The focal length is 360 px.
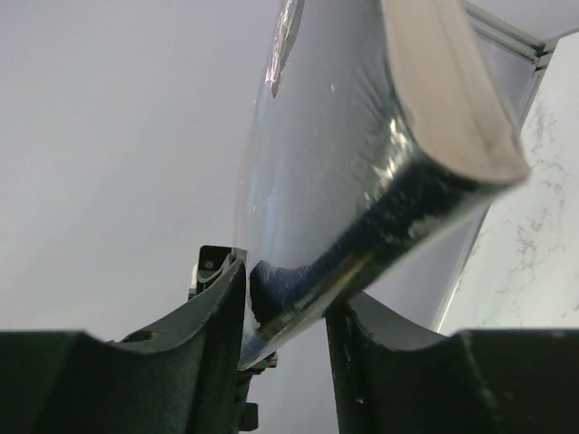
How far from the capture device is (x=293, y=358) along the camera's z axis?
0.721m

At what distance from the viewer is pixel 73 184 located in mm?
594

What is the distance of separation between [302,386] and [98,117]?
644mm

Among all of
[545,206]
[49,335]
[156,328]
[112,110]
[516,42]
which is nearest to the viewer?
[49,335]

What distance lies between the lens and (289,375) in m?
0.726

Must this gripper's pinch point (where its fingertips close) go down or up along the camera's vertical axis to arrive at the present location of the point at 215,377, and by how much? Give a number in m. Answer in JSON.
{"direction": "down", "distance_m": 0.018}

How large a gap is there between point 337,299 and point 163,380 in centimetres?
5.3

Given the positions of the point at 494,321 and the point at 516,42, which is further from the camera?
the point at 516,42

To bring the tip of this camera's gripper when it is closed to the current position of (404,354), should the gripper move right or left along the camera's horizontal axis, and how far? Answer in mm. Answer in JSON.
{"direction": "right", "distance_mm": 16}

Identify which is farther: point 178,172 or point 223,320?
point 178,172

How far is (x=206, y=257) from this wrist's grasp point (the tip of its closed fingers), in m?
0.225

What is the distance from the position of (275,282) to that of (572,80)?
0.700 meters

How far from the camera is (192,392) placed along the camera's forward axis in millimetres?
65

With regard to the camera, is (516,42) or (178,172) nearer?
(178,172)

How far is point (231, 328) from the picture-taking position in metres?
0.105

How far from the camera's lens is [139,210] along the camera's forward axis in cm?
62.0

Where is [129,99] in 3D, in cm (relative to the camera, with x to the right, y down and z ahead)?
(-26.6, -19.9, 59.2)

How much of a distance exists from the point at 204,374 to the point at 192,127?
59.4 centimetres

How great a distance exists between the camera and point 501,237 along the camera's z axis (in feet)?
1.991

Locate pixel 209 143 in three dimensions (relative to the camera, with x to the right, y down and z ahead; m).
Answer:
(-0.139, -0.132, 0.626)

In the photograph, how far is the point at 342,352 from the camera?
0.303 ft

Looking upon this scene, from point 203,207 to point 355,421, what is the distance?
59.2 centimetres

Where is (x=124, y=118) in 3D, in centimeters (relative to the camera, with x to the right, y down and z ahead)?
(-27.6, -16.7, 59.5)

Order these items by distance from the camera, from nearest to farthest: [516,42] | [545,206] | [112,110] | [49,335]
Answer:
[49,335]
[545,206]
[112,110]
[516,42]

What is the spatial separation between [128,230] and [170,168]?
132 millimetres

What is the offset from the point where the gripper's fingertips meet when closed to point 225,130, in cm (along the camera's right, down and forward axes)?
(-10.8, -17.5, 47.9)

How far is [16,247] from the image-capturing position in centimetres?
59.2
